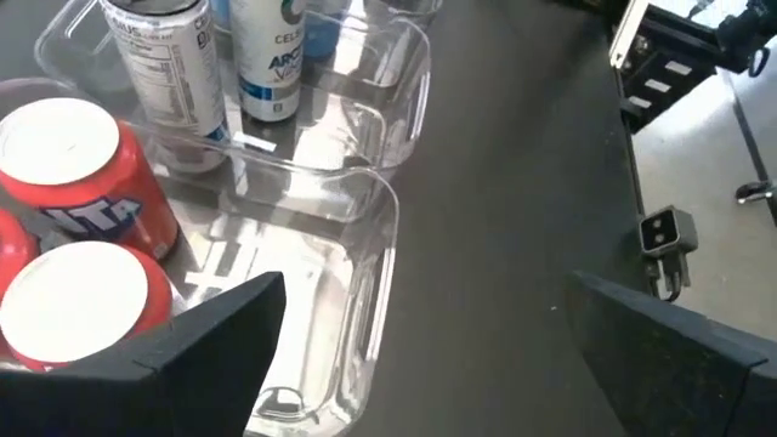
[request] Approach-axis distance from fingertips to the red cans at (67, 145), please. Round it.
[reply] About 10 cm.
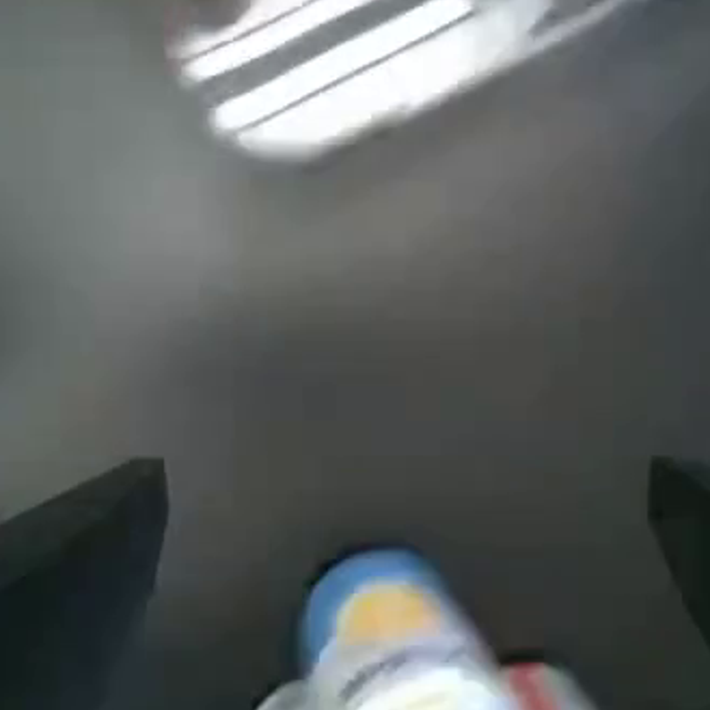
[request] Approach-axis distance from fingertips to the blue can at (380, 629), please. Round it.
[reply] About 9 cm.
